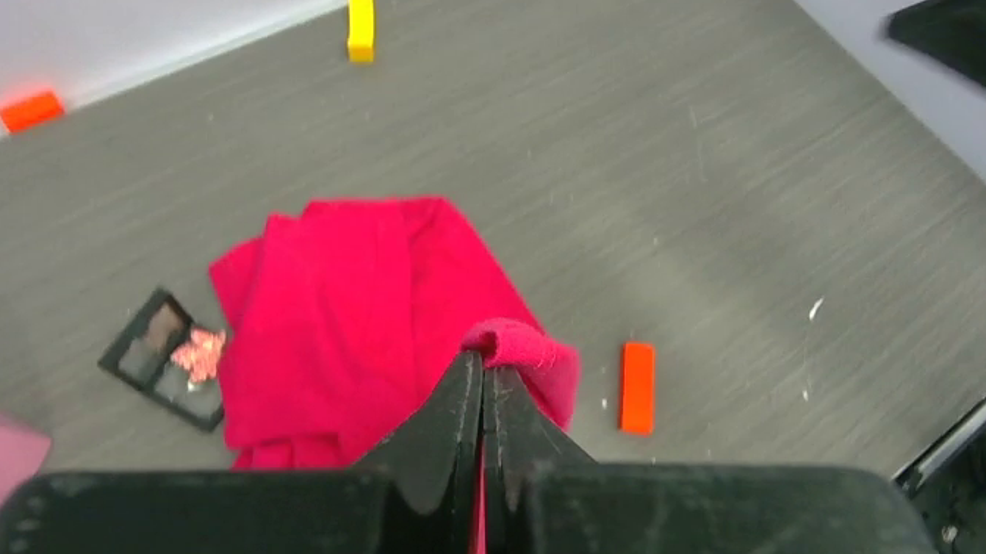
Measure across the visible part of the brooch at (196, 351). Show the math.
Real size ≈ 4.1 cm
Edges: (189, 378), (204, 329)
Apparent size = √((204 - 189)² + (378 - 329)²) = 51 px
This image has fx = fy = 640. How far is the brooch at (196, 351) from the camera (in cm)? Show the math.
Depth = focal length · real size / apparent size = 640 · 4.1 / 51 = 51.5 cm
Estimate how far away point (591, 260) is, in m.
0.604
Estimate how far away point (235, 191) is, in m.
0.597
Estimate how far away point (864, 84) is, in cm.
73.8
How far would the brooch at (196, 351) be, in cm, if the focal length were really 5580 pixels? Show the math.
Depth = focal length · real size / apparent size = 5580 · 4.1 / 51 = 448.6 cm
